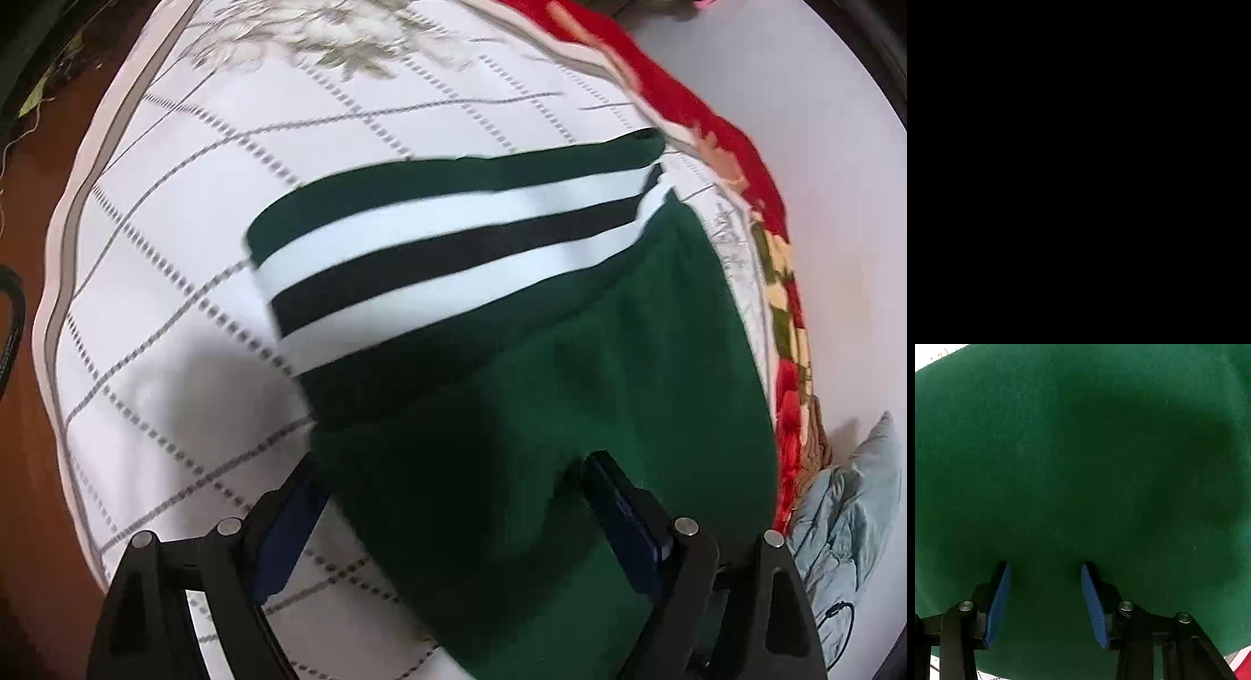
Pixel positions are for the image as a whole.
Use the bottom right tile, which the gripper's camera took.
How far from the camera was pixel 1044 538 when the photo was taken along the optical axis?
0.361 feet

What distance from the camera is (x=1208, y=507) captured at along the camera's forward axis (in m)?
0.110

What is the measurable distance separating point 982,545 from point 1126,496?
0.089m

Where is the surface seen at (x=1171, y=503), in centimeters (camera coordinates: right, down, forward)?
(5.2, -0.5, 10.9)

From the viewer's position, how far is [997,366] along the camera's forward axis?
0.088 meters

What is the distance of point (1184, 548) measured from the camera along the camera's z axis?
11.5cm

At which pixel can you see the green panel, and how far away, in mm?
[1048, 441], 100 mm

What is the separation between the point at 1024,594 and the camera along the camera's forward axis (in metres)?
0.117

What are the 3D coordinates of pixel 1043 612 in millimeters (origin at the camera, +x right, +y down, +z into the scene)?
(-24, 67, 120)

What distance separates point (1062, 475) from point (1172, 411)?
0.248ft

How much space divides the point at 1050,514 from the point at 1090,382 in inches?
3.05

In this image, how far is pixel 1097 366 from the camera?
0.092m

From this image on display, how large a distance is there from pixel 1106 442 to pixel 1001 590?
0.097m

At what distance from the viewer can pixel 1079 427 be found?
3.91 inches

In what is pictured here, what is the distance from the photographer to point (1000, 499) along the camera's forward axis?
0.343ft
